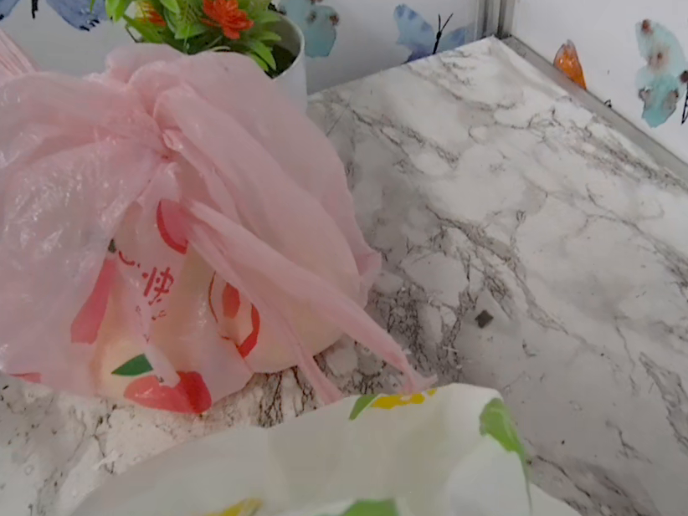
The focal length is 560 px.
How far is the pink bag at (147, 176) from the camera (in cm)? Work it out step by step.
Physical size ≈ 17.9 cm
Opposite edges: (80, 392), (185, 56)
Size in the image = √((185 - 80)² + (392 - 56)²) = 352 px
Distance from the camera = focal length · physical size / size in the image = 560 · 17.9 / 352 = 28.5 cm
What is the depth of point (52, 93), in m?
0.266
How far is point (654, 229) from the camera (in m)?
0.470
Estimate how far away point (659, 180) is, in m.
0.510
